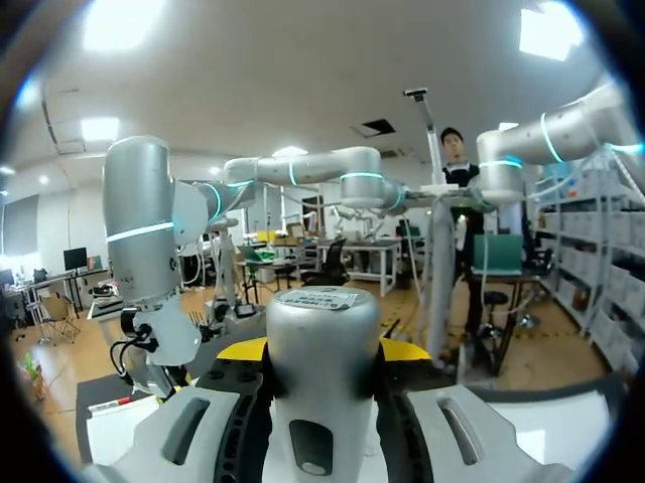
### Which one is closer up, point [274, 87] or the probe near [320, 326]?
The probe near [320, 326]

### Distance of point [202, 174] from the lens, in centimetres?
~399.1 cm

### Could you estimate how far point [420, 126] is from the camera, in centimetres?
~275.0 cm

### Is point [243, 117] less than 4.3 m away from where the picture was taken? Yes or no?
Yes

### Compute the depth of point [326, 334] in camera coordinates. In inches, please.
~2.8 in

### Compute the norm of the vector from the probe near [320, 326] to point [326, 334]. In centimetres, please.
~0.3 cm

